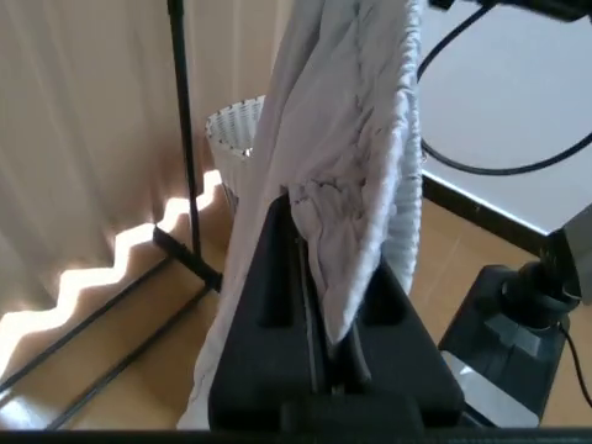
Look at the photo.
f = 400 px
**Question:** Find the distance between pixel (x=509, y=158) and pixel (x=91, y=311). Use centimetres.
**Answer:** about 139.4 centimetres

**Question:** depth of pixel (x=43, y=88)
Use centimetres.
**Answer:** about 74.2 centimetres

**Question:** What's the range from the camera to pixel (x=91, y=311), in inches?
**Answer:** about 42.0 inches

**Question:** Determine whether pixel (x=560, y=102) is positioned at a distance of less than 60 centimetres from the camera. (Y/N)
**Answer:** N

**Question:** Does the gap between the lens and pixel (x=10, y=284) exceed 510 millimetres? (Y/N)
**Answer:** Y

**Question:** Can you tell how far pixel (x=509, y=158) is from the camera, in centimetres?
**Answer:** about 139.2 centimetres

